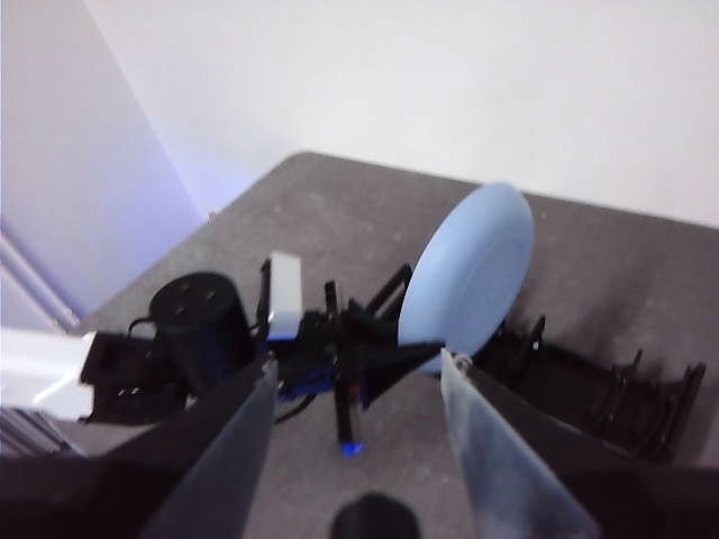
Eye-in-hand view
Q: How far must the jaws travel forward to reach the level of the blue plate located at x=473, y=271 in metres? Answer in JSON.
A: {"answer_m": 0.283}
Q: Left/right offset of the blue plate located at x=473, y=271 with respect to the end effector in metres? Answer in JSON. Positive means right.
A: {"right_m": 0.090}
